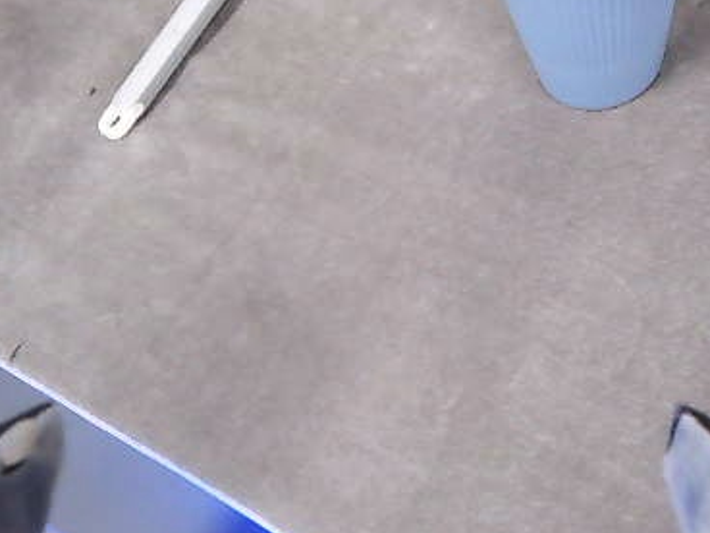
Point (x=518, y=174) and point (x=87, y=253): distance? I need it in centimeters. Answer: About 22.2 centimeters, straight-line.
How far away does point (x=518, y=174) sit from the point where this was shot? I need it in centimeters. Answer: That's 39.1 centimeters.
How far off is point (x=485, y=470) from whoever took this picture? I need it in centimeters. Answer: I'd say 34.0 centimeters.
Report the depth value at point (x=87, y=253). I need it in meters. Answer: Roughly 0.451 meters from the viewpoint.
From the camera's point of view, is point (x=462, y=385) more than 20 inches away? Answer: No.
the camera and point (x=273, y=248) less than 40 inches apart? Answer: Yes.
